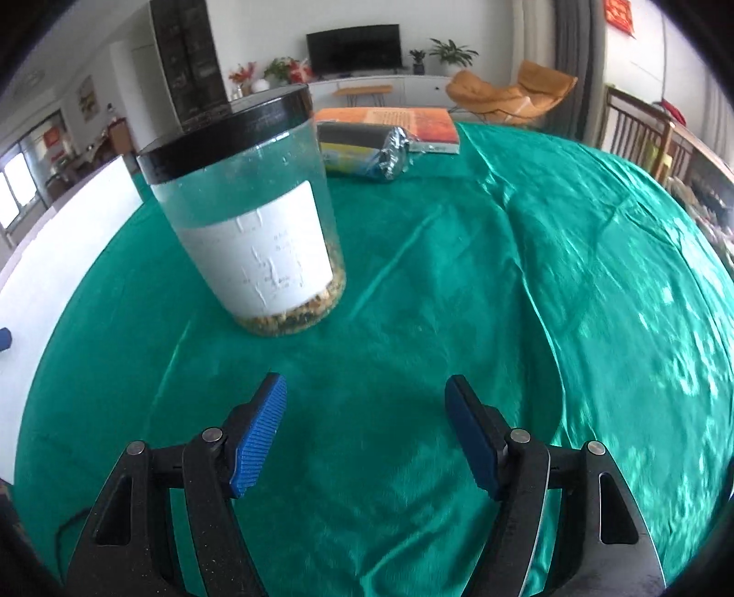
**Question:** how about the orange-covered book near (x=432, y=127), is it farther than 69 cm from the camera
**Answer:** no

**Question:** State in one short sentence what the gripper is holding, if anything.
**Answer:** The gripper is open and isn't holding anything.

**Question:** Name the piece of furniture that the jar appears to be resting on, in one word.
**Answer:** Table

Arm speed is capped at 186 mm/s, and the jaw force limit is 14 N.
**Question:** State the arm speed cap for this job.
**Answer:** 186 mm/s

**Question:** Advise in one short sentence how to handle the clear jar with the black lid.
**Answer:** Grip it firmly around its sides and keep it upright so the contents don't spill.

